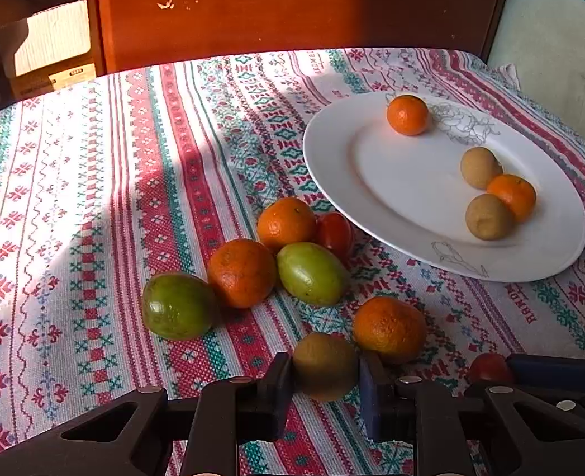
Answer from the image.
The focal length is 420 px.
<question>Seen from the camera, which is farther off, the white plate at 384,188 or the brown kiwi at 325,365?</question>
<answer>white plate</answer>
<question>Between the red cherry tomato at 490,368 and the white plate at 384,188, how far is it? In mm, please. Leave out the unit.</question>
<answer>134</answer>
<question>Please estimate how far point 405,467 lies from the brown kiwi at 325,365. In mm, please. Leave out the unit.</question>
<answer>56</answer>
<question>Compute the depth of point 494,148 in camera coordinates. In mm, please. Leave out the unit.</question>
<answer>307</answer>
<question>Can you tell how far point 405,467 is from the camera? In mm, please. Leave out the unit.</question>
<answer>141</answer>
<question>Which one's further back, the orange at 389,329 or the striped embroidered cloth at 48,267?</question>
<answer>striped embroidered cloth</answer>
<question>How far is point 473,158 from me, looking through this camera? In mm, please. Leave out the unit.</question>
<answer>252</answer>
